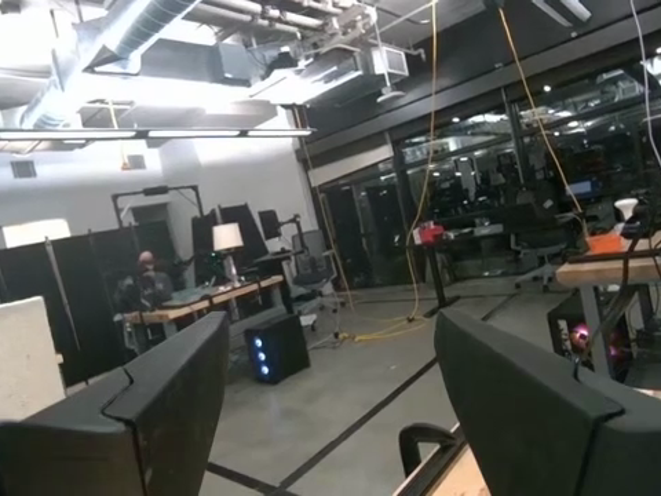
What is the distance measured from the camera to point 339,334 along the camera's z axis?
4.88 m

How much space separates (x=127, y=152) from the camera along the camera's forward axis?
4851mm

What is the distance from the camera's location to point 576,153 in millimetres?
4359

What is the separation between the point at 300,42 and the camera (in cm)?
396.4

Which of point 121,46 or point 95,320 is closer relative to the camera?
point 121,46

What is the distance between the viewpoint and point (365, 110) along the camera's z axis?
525.3 centimetres

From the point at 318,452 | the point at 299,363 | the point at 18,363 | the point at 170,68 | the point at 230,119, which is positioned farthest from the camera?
the point at 230,119

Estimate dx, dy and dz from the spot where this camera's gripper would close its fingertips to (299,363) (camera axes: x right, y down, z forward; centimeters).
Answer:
(-29.6, 104.2, 399.7)

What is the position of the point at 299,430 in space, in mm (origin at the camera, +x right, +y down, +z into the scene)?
(-211, 1217, 2950)

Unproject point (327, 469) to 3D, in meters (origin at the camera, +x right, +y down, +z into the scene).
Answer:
(-0.023, 1.224, 2.455)

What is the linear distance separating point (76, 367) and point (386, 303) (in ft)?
11.56

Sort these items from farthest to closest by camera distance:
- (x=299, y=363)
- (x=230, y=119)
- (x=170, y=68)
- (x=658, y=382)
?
(x=230, y=119) → (x=299, y=363) → (x=170, y=68) → (x=658, y=382)

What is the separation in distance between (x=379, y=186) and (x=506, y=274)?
5.667ft

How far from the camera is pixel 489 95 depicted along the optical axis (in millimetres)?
4637

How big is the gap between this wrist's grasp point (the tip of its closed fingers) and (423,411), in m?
3.03

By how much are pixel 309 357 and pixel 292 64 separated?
2.74m

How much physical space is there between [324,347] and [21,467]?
4.74 metres

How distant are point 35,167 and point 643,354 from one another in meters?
5.14

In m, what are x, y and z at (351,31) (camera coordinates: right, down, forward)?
(0.178, -1.883, 3.900)

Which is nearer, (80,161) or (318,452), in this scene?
(318,452)

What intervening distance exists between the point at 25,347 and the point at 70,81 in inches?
150.27

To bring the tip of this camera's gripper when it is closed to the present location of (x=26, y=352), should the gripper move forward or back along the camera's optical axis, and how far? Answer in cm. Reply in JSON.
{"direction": "forward", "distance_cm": 6.5}

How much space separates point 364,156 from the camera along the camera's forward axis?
17.669 feet

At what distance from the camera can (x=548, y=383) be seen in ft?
0.23

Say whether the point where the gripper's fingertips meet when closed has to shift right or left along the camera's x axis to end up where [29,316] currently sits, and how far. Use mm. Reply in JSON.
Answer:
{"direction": "left", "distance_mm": 131}

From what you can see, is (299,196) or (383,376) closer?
(383,376)

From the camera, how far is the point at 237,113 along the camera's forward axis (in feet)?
17.03
